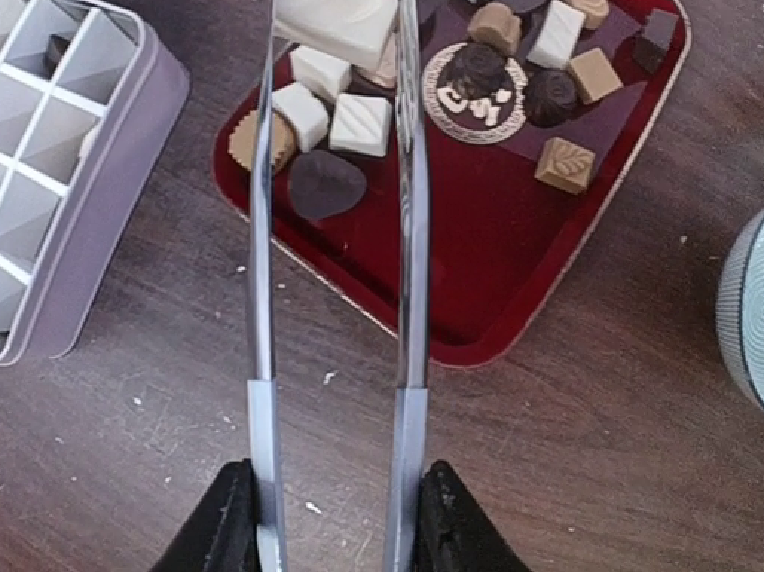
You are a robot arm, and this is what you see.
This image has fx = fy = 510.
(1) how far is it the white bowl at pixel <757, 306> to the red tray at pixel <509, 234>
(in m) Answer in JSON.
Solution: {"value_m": 0.130}
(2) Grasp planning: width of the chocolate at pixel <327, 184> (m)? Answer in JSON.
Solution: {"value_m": 0.034}
